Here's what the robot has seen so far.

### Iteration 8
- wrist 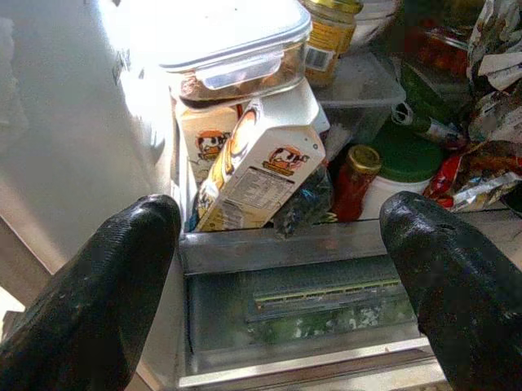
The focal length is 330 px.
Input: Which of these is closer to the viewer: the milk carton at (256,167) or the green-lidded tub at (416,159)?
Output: the milk carton

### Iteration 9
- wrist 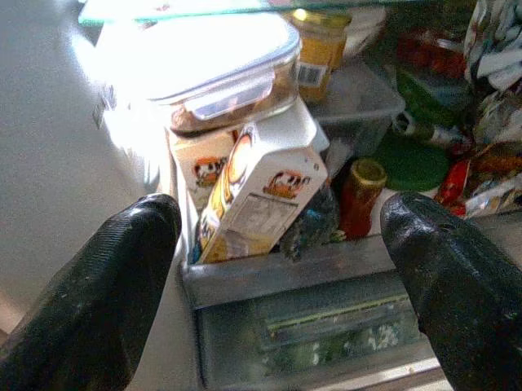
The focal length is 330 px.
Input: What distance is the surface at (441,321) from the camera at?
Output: 72mm
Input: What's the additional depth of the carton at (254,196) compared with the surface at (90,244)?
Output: 234mm

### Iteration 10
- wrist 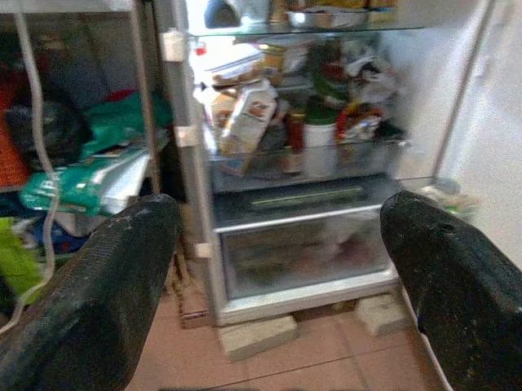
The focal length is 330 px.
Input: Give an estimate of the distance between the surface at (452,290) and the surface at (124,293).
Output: 66mm
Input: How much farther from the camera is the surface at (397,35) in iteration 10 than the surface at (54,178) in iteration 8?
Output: 639mm
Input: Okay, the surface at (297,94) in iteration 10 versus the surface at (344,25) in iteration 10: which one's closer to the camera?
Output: the surface at (344,25) in iteration 10
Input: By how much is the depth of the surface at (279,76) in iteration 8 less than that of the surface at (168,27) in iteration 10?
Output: 189mm
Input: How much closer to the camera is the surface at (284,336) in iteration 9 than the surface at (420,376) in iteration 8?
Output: 214mm
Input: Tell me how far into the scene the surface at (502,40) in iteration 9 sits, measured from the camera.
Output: 352mm
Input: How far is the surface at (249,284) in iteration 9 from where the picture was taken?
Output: 410mm
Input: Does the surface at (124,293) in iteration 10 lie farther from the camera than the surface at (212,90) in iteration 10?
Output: nope
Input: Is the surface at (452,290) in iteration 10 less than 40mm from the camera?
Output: nope
